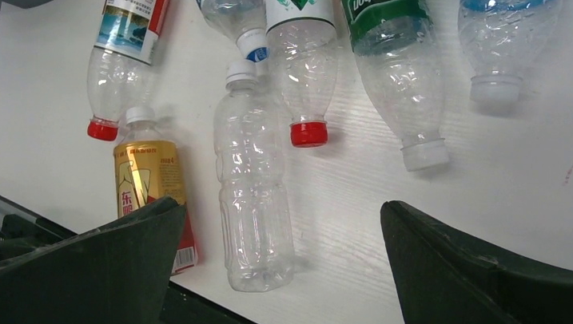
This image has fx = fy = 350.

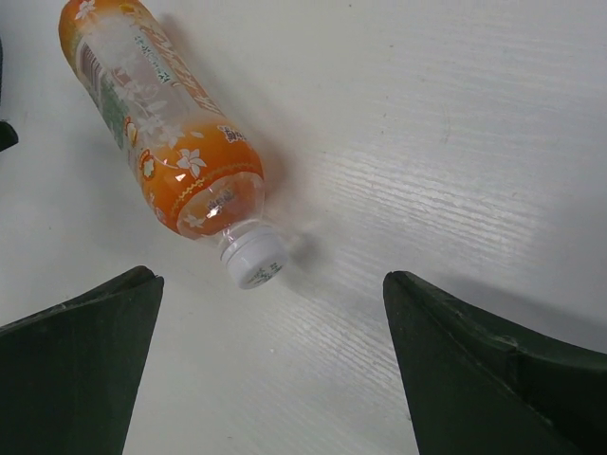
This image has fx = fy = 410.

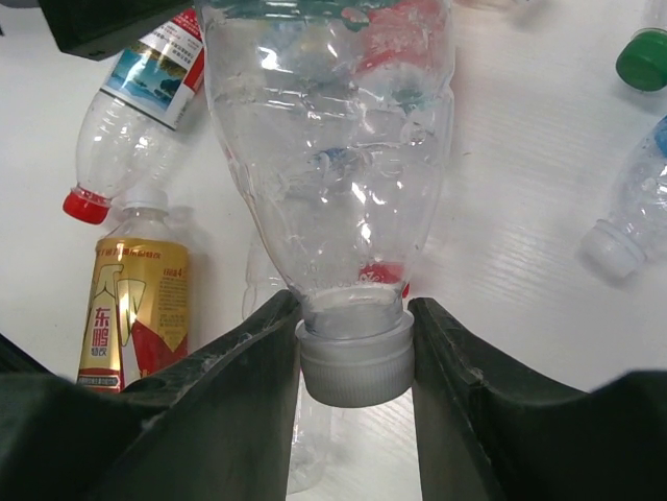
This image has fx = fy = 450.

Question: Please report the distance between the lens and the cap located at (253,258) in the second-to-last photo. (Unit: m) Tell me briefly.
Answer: It's roughly 0.190 metres from the lens.

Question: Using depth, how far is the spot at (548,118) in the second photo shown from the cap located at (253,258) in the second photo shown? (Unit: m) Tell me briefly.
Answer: About 0.138 metres.

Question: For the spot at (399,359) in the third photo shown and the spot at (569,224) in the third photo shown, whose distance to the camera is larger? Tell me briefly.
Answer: The spot at (569,224) in the third photo shown is the farther one.

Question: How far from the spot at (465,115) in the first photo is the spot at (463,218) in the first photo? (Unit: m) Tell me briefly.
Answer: I get 0.085 metres.

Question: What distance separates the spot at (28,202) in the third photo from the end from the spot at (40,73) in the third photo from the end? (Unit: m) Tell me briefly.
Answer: Close to 0.197 metres.

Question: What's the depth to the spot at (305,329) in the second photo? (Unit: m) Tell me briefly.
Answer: It's roughly 0.226 metres from the lens.

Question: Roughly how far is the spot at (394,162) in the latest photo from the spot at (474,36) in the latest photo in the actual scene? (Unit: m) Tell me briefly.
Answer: I get 0.255 metres.

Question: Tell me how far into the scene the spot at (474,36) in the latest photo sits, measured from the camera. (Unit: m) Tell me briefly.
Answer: 0.320 metres from the camera.

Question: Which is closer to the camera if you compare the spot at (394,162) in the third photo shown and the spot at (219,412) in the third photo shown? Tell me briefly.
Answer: That's the spot at (219,412) in the third photo shown.

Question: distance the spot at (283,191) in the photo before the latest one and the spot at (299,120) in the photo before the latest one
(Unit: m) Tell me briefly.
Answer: Estimated: 0.041 metres.

